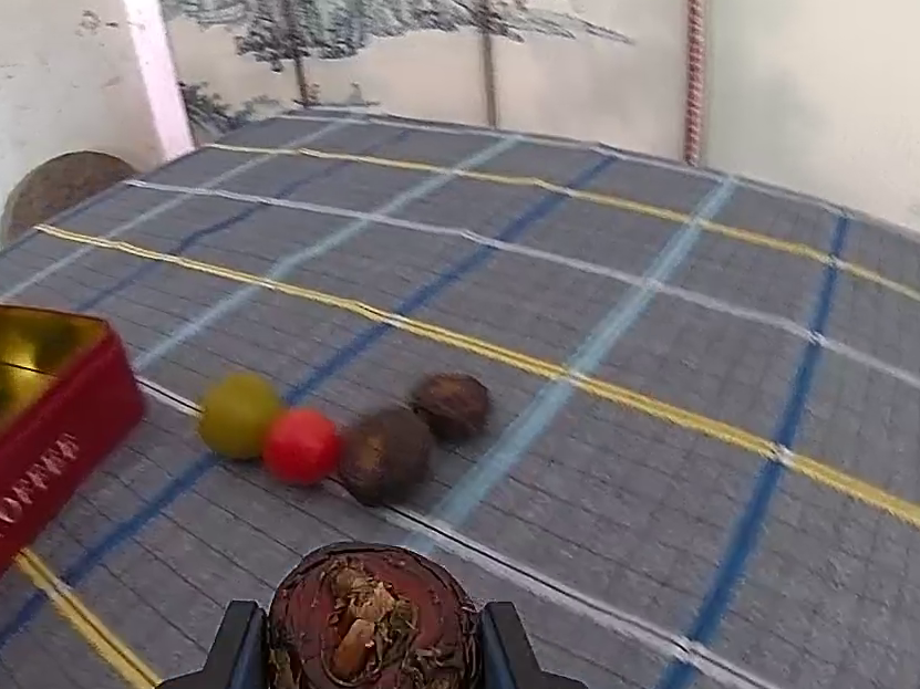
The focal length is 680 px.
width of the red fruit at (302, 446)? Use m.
0.03 m.
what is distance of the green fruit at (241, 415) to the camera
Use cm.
28 cm.
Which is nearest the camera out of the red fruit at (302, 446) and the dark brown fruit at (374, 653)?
The dark brown fruit.
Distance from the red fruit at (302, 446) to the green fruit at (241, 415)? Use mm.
33 mm.
